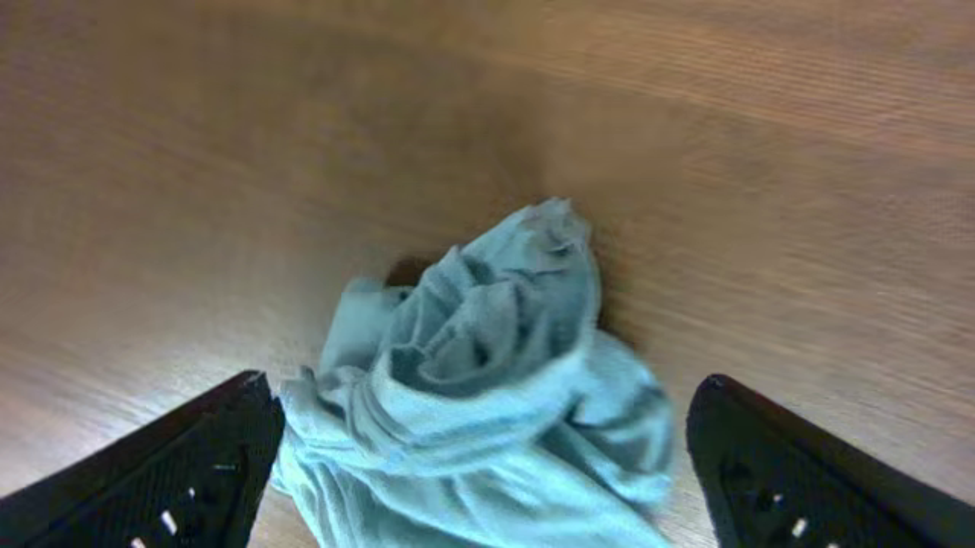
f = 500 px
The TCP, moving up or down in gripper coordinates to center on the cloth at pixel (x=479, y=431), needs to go 6.5 cm down.
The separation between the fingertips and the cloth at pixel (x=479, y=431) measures 10.1 cm.
